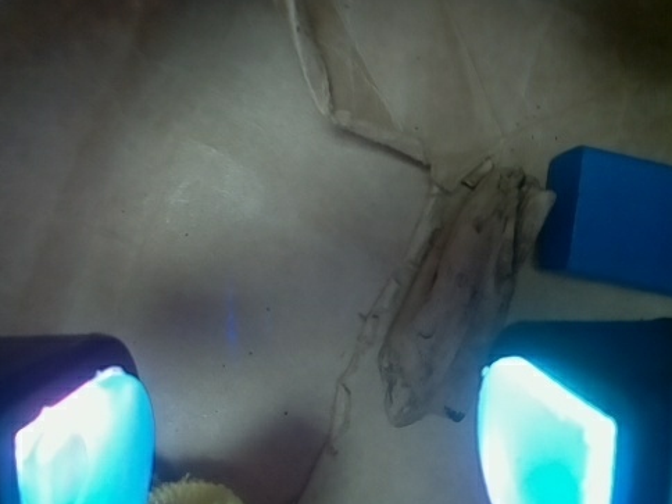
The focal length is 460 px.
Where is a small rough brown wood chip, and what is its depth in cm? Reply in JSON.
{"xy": [454, 289], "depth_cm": 9.7}
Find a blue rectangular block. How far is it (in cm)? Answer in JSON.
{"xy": [656, 224], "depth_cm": 9.9}
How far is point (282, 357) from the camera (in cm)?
11.2
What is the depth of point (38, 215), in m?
0.100
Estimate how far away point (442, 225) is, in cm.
10.8
